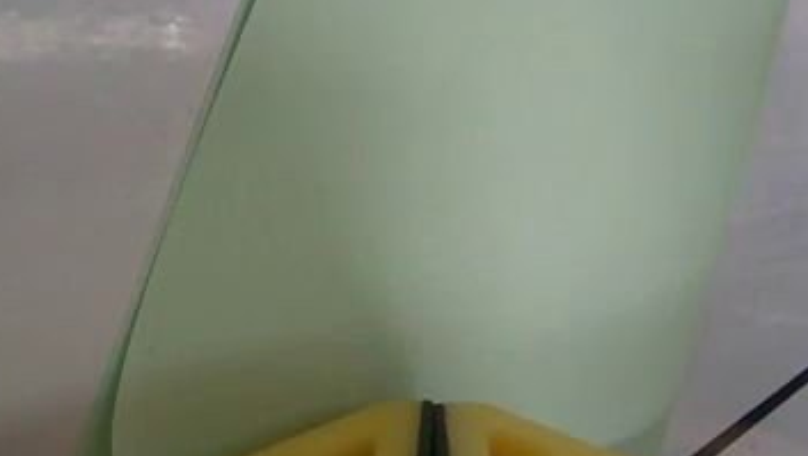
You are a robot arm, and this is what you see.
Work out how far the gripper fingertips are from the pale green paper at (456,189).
0.027 meters
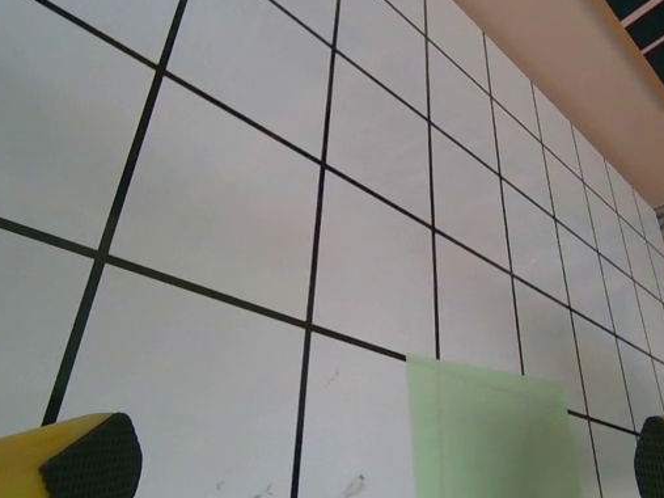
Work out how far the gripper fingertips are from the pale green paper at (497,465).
0.264 meters
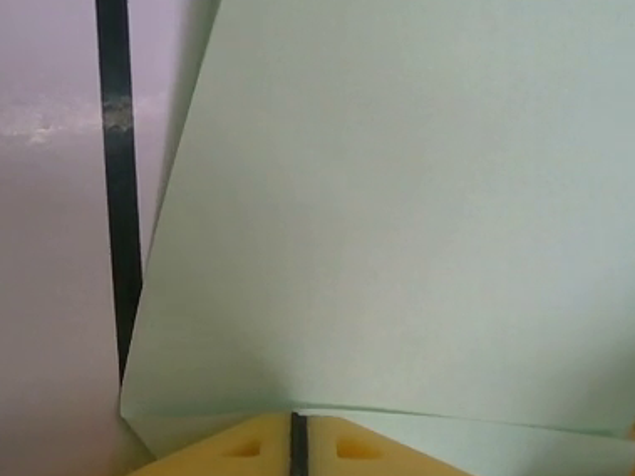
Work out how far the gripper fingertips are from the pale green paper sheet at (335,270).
0.026 meters
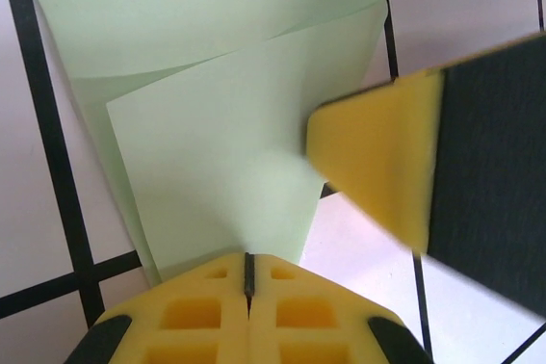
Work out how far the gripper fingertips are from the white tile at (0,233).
0.055 meters
